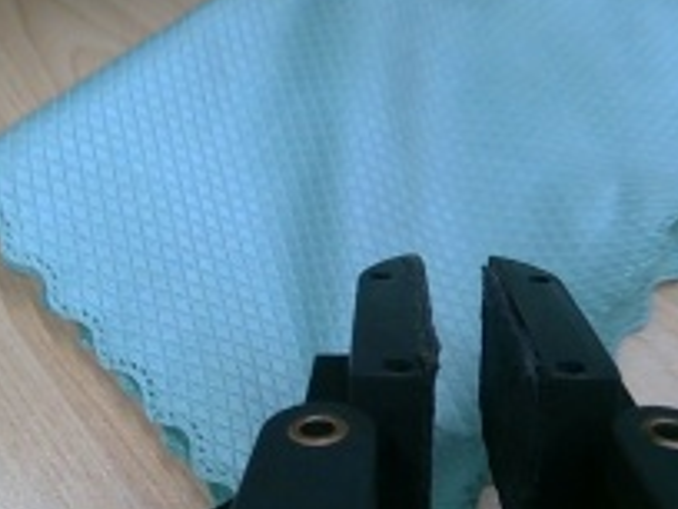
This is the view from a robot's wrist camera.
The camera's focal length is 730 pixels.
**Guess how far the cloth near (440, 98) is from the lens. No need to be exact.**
0.17 m

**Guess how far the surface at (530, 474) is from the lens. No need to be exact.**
0.07 m

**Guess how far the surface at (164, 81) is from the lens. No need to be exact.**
0.16 m

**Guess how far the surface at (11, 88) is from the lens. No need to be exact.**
0.18 m

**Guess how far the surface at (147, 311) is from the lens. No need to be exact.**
0.14 m

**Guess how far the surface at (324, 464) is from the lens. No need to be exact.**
0.06 m

